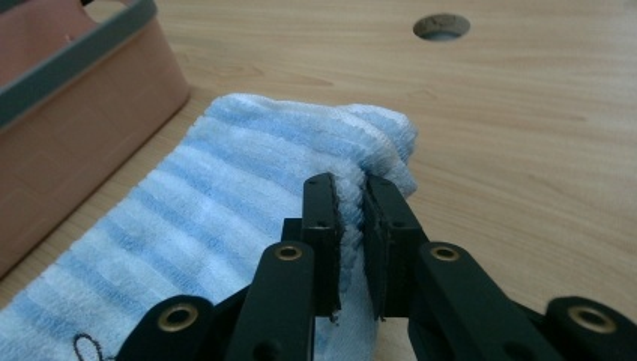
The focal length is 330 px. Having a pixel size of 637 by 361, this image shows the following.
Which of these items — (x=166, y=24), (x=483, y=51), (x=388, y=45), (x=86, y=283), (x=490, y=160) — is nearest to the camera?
(x=86, y=283)

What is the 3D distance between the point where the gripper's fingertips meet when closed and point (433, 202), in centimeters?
9.3

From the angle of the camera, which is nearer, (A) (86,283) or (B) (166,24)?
(A) (86,283)

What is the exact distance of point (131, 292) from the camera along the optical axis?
0.11 m

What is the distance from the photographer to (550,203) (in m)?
0.17

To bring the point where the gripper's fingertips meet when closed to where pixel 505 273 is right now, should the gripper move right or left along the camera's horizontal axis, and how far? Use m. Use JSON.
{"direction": "right", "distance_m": 0.081}

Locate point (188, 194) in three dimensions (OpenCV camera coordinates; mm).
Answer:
(-54, 6, 137)

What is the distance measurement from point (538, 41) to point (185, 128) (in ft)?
0.96

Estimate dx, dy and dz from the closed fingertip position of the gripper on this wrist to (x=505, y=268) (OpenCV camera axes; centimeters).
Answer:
(8.1, 3.6, 4.4)

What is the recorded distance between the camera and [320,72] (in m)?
0.28

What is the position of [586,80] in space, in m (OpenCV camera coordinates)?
(0.184, -0.068, 0.222)

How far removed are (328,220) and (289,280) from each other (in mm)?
21

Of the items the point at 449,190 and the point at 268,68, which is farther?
the point at 268,68

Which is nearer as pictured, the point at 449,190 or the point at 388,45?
the point at 449,190

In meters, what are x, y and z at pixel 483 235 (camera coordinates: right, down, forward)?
(0.085, 0.029, 0.168)

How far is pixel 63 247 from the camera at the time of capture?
21.5 cm

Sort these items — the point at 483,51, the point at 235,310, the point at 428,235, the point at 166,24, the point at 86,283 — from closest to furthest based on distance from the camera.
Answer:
the point at 235,310 → the point at 86,283 → the point at 428,235 → the point at 483,51 → the point at 166,24

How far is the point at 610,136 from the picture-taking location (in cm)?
19.1

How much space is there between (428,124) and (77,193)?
251mm

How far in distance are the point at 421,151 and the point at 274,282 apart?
172mm

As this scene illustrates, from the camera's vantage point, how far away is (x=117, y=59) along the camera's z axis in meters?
0.22

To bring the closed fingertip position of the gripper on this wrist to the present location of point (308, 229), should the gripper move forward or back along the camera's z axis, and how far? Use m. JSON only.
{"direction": "back", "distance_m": 0.036}

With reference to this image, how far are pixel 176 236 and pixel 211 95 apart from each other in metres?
0.20

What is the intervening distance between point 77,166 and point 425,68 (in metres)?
0.27

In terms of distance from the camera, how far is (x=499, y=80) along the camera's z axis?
9.37 inches

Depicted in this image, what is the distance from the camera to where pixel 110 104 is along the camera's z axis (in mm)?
229

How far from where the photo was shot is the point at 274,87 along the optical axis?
11.15 inches
